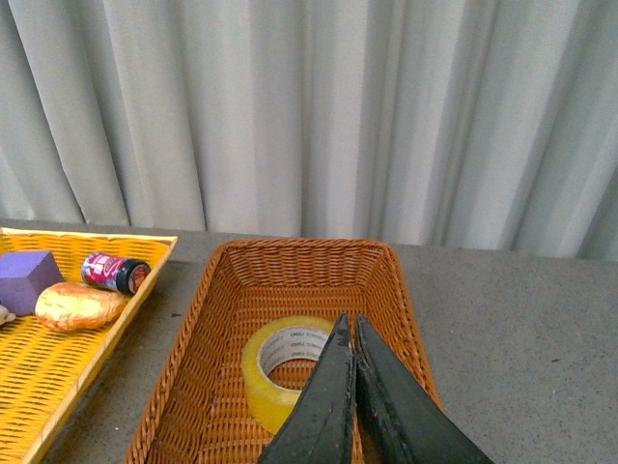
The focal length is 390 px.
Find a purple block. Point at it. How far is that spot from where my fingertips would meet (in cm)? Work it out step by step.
Where the fingertips would meet: pixel (339, 323), depth ≈ 10.0 cm
Purple block: pixel (26, 271), depth ≈ 47.1 cm
Ahead = object depth − fingertip depth = 47.1 − 10.0 = 37.1 cm
Right of the fingertips ≈ -35.8 cm
Down from the fingertips ≈ 2.0 cm
Distance = √(ahead² + right² + down²) = √(37.1² + (-35.8)² + 2.0²) = 51.6 cm
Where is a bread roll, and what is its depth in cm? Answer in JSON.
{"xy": [70, 306], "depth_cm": 43.7}
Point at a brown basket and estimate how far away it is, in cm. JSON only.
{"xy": [256, 282], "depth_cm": 53.9}
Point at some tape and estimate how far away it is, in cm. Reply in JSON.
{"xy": [296, 337], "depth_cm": 40.5}
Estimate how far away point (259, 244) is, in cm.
53.1
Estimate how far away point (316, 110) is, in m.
0.590
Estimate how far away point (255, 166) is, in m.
0.614
